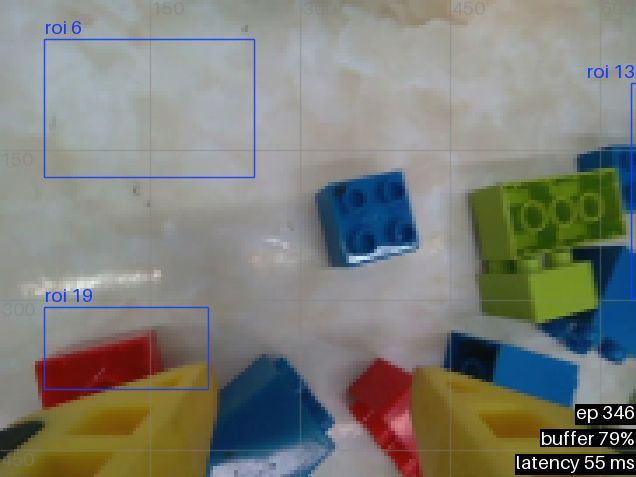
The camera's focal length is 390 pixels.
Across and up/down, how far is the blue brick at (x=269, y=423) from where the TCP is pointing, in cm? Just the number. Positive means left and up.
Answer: (1.4, -3.2)
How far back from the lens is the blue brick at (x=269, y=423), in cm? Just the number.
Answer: 12.1
